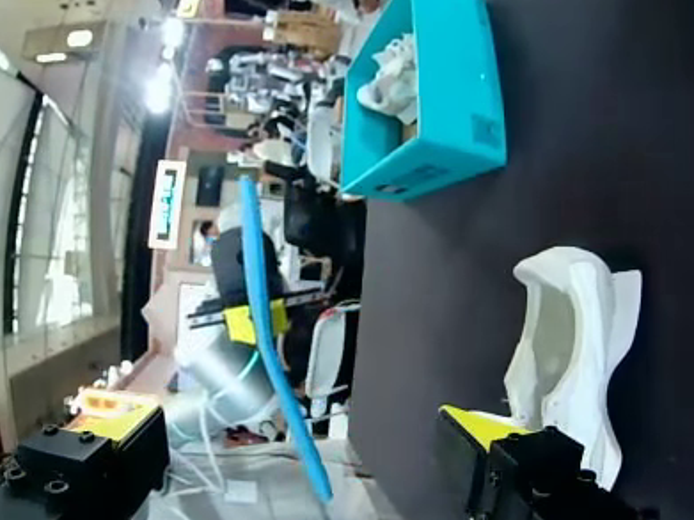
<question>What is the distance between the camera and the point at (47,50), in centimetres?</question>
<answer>394.6 centimetres</answer>
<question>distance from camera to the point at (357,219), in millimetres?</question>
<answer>1977 millimetres</answer>
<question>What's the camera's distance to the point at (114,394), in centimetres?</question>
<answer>439.6 centimetres</answer>
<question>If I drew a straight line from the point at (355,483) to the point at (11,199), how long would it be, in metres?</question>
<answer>6.320 metres</answer>
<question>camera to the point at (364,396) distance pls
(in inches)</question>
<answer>36.6 inches</answer>
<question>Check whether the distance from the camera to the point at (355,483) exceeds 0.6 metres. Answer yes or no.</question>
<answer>yes</answer>
